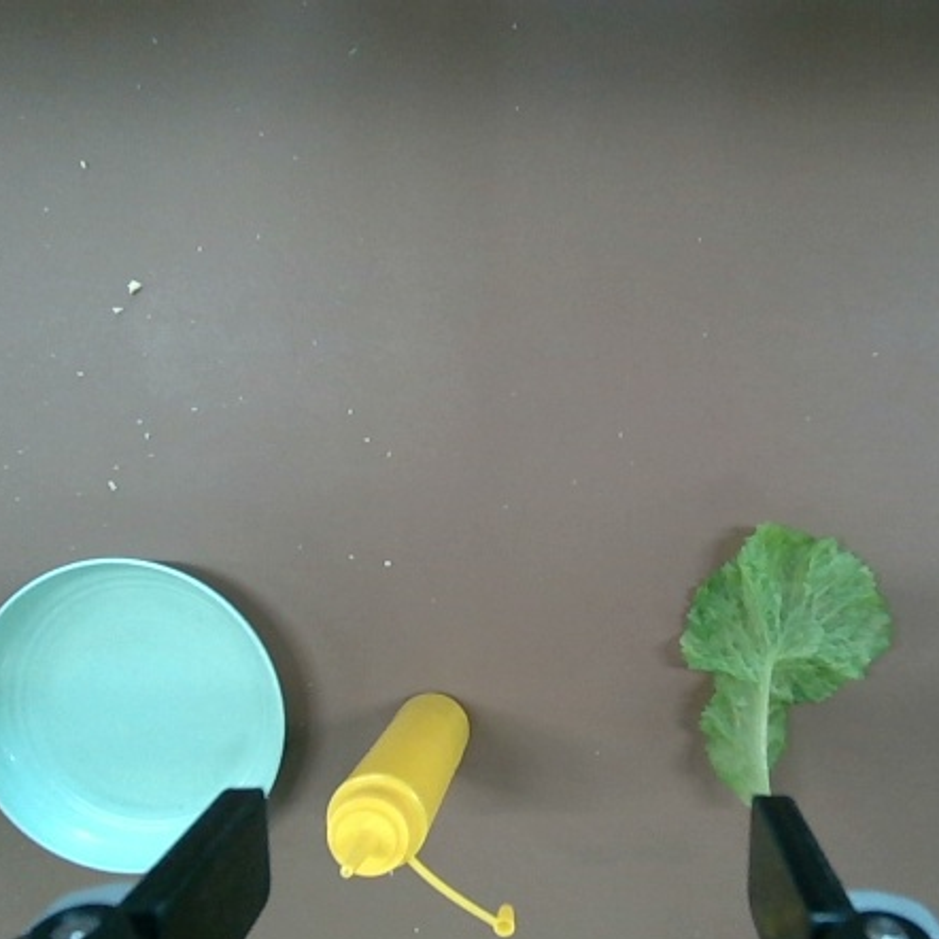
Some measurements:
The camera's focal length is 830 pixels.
**Which way, leftward or rightward in the camera's view, must the green lettuce leaf located at (x=789, y=625) be slid to knock into the yellow squeeze bottle located at (x=383, y=808)?**
Leftward.

**If air were blown at the green lettuce leaf located at (x=789, y=625) from the photo's middle outward, which way would the green lettuce leaf located at (x=789, y=625) be pushed, left or right?**
Right.

